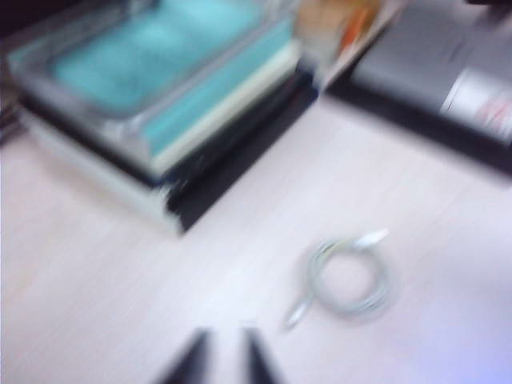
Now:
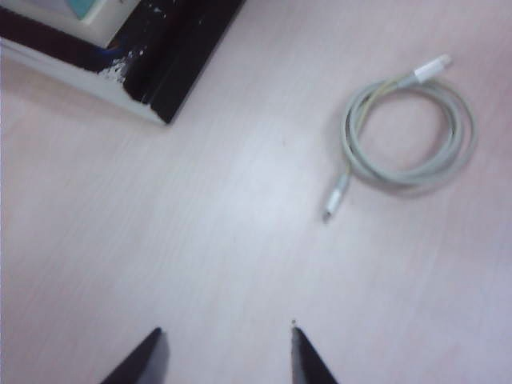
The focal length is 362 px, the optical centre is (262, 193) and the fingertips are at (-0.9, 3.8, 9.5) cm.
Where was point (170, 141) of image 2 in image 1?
[180, 247]
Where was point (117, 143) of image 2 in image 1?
[138, 240]
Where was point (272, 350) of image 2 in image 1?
out of view
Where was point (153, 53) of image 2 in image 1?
[190, 184]
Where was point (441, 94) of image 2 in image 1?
[377, 255]
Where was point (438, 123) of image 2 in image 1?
[374, 275]
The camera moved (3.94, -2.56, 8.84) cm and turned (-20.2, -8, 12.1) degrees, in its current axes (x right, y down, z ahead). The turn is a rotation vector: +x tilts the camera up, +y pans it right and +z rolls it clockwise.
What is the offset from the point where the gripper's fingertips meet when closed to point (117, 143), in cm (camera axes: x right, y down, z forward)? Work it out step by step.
Same point in image 1: (138, 240)
Lens distortion: small
Without the rotation = (138, 240) rotated by (20.2, 8, -12.1) degrees = (191, 131)
Disparity in x = 191 - 117 = 74 px
Pixels from centre = 191 - 262 = -71 px
Depth = (focal length * move right - pixels from centre * move ahead) / disparity = (362 * 3.94 - (-71) * 8.84) / 74 = (1426.28 - (-627.64)) / 74 = 2053.92 / 74 = 27.8 cm
Right of the camera = (x - centre x) * depth / focal length = (117 - 262) * 27.8 / 362 = -11.1 cm
Down from the camera = (y - centre y) * depth / focal length = (143 - 193) * 27.8 / 362 = -3.8 cm
From the fingertips = (right, down, depth) - fingertips = (-11.1, -3.8, 27.8) - (-0.9, 3.8, 9.5) = (-10.2, -7.6, 18.3) cm
Is that point where the fingertips would close? no
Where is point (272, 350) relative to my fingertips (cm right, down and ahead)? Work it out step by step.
Same point in image 1: out of view, so can't triangulate
Depth by eye: about 21.3 cm
Right of the camera = (x - centre x) * depth / focal length = (272 - 262) * 21.3 / 362 = 0.6 cm
Down from the camera = (y - centre y) * depth / focal length = (350 - 193) * 21.3 / 362 = 9.2 cm
From the fingertips = (right, down, depth) - fingertips = (0.6, 9.2, 21.3) - (-0.9, 3.8, 9.5) = (1.5, 5.4, 11.8) cm
Is that point where the fingertips would close? no
